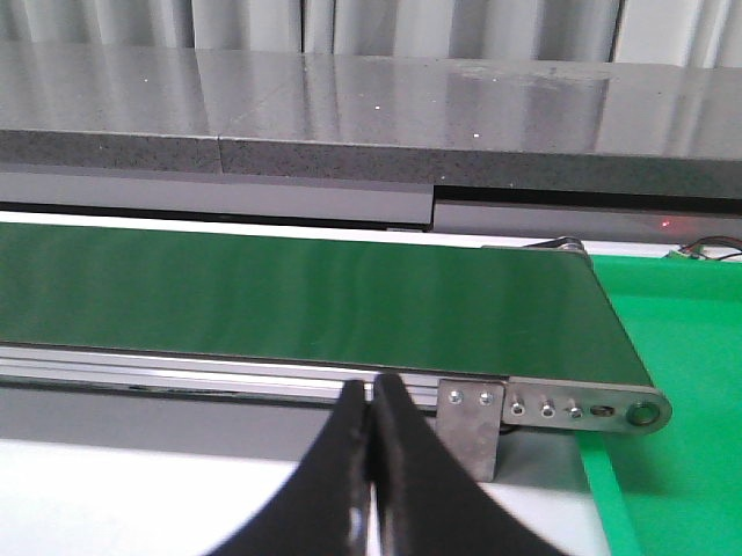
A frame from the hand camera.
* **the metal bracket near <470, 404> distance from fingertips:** 194 millimetres.
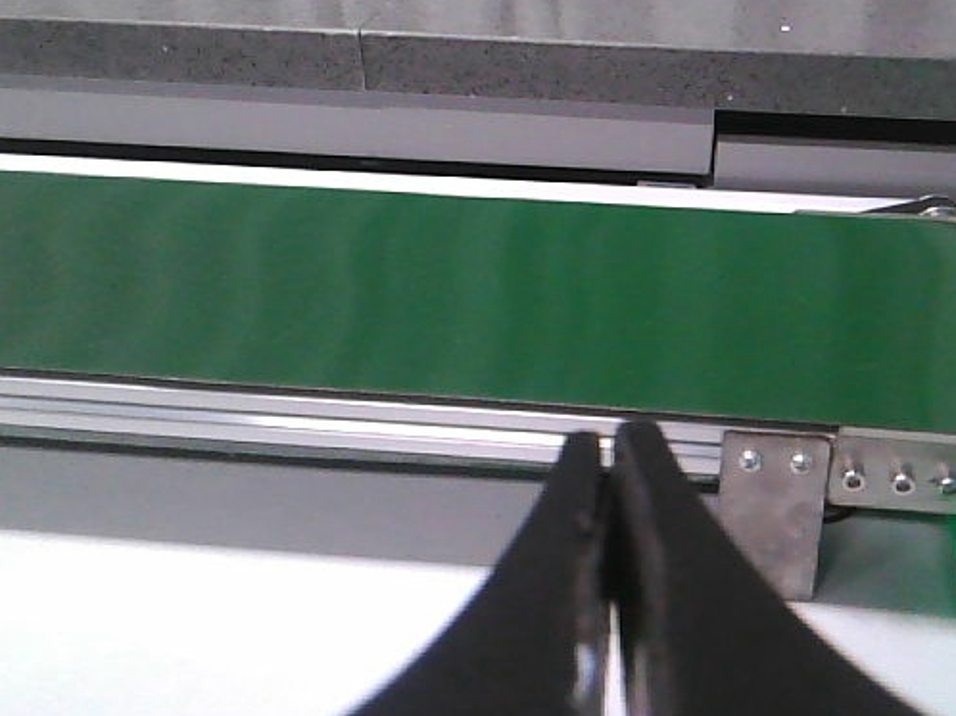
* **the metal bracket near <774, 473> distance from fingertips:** 194 millimetres.
